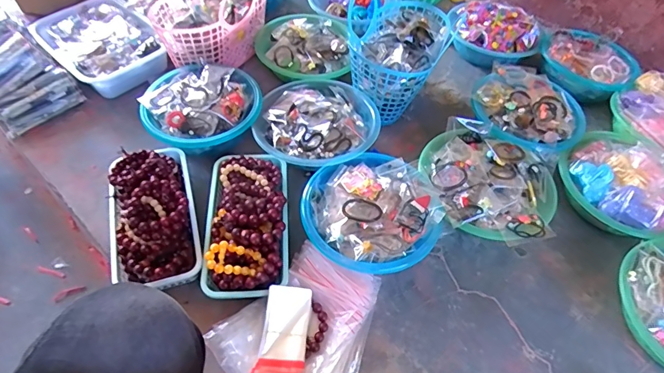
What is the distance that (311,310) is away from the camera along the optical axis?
2.026 feet

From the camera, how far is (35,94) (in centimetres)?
84.4

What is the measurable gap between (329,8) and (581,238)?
78.4 centimetres

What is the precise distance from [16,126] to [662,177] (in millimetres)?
1234

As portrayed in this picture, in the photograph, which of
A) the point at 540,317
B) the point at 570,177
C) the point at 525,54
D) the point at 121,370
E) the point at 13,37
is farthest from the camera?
the point at 525,54

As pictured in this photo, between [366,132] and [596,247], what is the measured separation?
461mm

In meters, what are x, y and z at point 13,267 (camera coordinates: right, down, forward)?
(-0.671, 0.171, 0.874)

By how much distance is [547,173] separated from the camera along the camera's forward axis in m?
0.72

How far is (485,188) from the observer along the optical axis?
2.317ft

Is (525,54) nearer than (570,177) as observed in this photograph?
No

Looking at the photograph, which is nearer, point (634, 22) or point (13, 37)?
point (13, 37)

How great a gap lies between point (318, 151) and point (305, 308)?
0.28m

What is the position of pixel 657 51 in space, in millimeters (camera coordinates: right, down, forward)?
(789, -327, 1004)

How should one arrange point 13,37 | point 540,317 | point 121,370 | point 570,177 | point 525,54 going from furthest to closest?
point 525,54, point 13,37, point 570,177, point 540,317, point 121,370

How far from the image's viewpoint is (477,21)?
3.259 ft

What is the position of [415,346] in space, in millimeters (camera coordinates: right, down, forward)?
(127, 242, 627)

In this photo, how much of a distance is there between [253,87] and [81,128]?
37.3 centimetres

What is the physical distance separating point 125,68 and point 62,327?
0.65m

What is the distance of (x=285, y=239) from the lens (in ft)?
2.08

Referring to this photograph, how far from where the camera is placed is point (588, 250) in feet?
2.44

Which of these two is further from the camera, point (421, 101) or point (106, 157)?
point (421, 101)

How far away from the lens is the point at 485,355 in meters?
0.62

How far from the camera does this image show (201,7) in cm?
85.3
